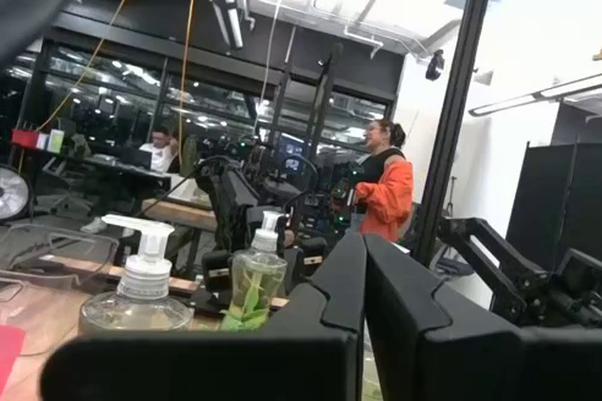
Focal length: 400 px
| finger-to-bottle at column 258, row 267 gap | 34.9 centimetres |
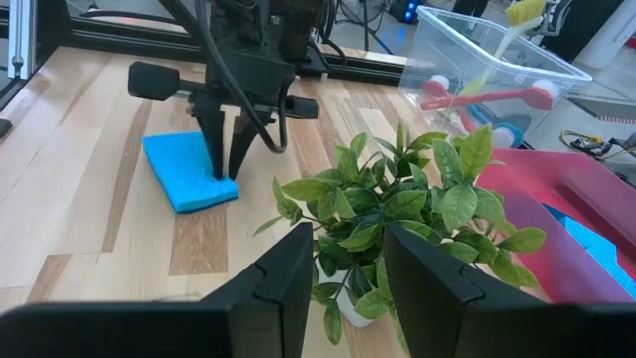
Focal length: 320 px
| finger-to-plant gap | 7.7 centimetres |
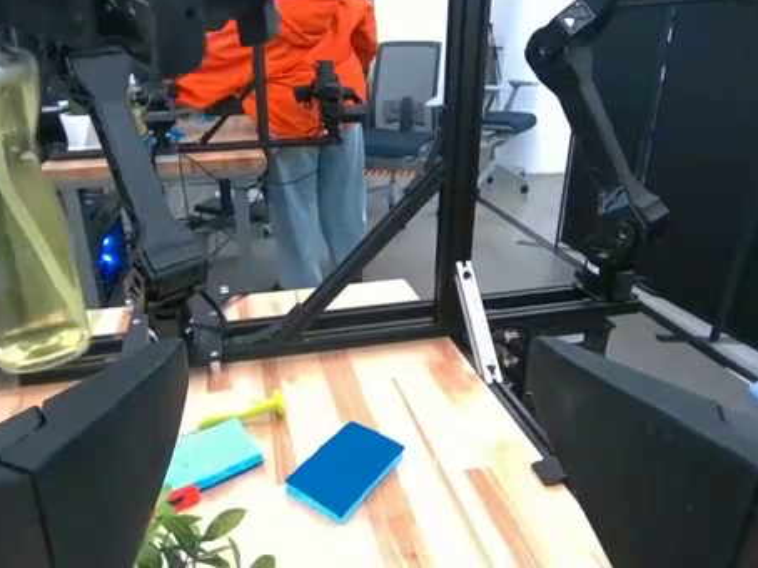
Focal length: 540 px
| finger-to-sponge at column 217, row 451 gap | 43.4 centimetres |
